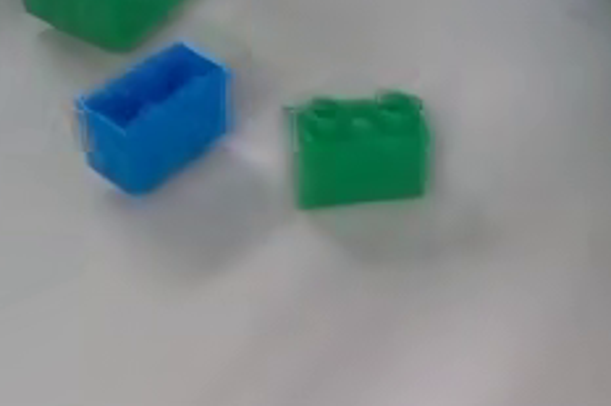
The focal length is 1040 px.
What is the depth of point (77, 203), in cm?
24.4
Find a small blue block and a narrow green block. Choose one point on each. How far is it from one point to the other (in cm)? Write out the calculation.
Small blue block: at (161, 113), depth ≈ 23.4 cm
Narrow green block: at (363, 150), depth ≈ 24.0 cm
Gap across the image ≈ 4.6 cm
Depth gap = 24.0 - 23.4 = 0.6 cm
Distance = √(gap across the image² + depth gap²) = √(4.6² + 0.6²) = 4.6 cm
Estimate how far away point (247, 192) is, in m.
0.251
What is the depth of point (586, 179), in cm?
25.8
